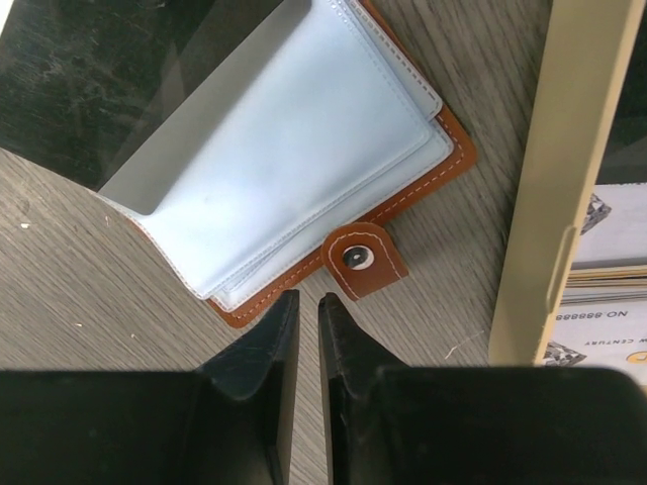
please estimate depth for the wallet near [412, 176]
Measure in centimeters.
12.7 cm

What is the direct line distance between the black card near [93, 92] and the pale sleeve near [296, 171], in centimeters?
5.8 cm

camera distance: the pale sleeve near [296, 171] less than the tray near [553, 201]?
no

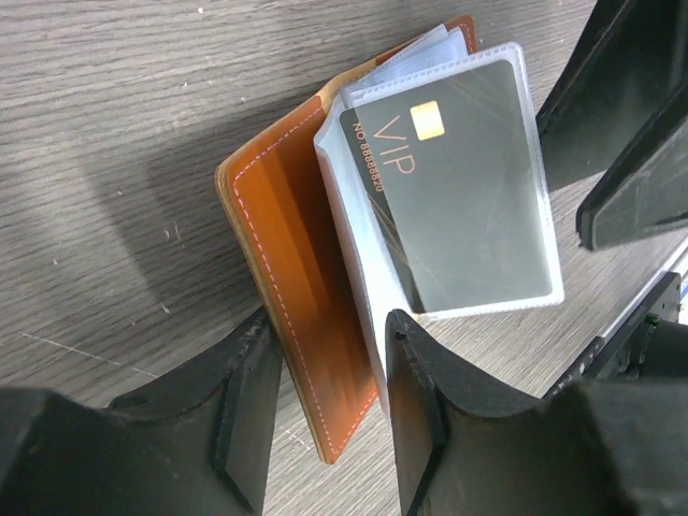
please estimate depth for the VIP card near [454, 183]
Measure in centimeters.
13.4 cm

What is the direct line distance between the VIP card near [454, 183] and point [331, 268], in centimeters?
4.3 cm

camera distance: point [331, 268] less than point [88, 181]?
no

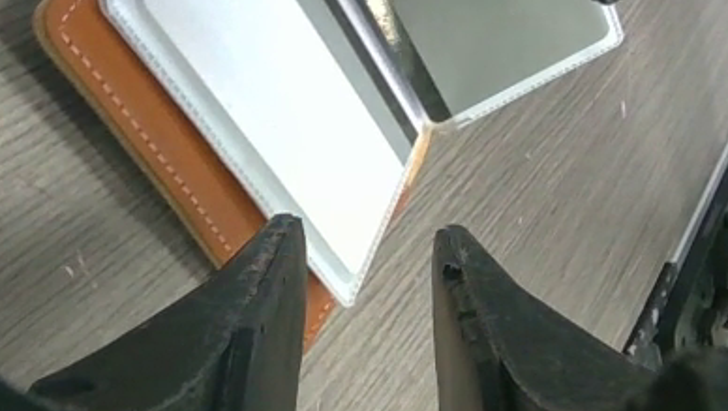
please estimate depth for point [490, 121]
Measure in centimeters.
27.1 cm

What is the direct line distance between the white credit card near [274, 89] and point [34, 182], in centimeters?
5.3 cm

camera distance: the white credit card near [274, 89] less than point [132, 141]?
no

